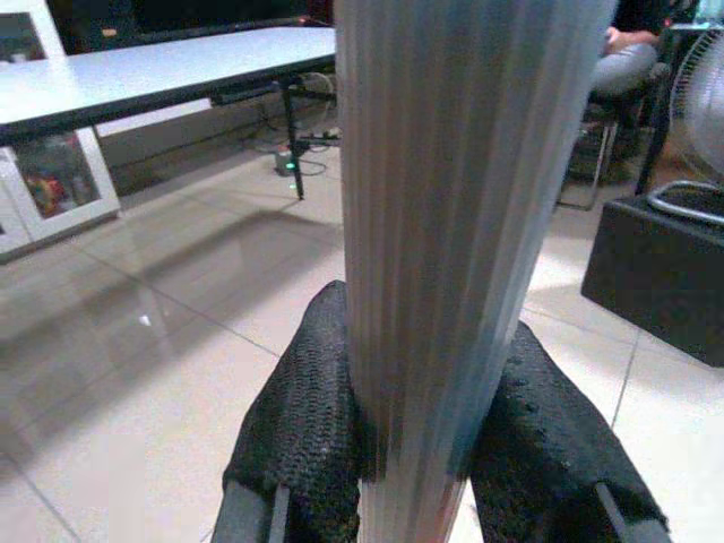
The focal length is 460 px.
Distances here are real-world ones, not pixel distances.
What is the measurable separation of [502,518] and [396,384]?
26 mm

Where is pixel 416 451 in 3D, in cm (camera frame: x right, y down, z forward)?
(0.7, 2.6, 6.4)

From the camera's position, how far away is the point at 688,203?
3.722 ft

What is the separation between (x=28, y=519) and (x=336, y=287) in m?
1.111

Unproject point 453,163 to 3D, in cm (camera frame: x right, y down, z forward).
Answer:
(0.8, -1.0, 4.4)

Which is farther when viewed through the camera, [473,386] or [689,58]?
[689,58]

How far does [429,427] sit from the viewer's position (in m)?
0.061

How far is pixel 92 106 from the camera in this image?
715 mm

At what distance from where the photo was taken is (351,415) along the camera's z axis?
62mm

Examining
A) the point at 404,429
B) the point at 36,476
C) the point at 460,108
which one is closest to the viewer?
the point at 460,108

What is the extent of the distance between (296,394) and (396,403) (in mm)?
13

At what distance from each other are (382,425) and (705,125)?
1308mm

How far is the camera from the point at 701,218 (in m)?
1.063

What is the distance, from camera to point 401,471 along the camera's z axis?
68 millimetres

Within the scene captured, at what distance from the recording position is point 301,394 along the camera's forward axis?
0.061 m

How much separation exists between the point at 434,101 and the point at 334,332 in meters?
0.041

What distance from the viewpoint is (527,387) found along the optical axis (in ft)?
0.205

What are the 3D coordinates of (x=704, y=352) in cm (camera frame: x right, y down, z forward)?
(81.3, 20.5, 109.1)

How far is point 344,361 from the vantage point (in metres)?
0.067

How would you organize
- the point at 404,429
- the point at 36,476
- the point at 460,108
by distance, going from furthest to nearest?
the point at 36,476
the point at 404,429
the point at 460,108

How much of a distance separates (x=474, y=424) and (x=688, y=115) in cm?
130.5

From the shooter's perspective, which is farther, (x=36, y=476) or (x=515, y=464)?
(x=36, y=476)

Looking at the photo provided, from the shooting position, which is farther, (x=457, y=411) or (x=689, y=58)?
(x=689, y=58)
